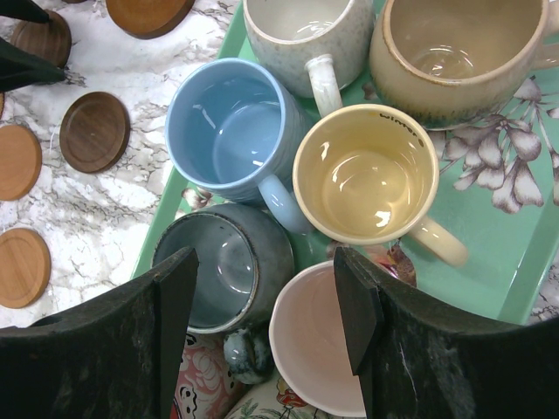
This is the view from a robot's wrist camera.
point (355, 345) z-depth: 11cm
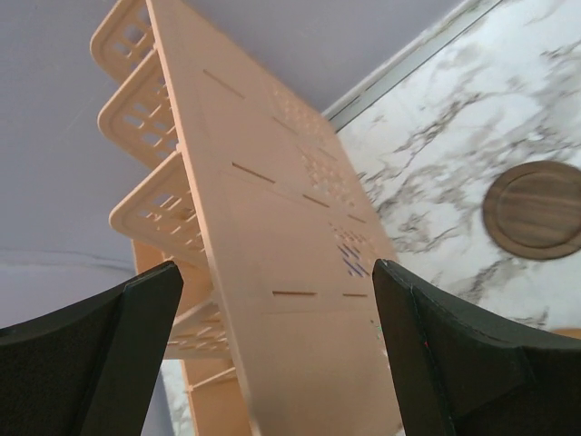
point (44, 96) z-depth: 32cm
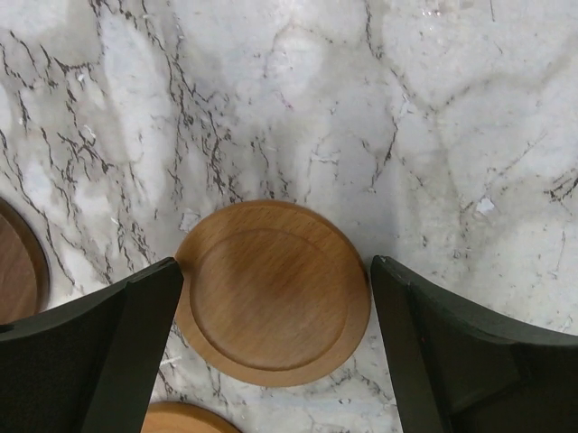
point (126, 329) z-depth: 10cm
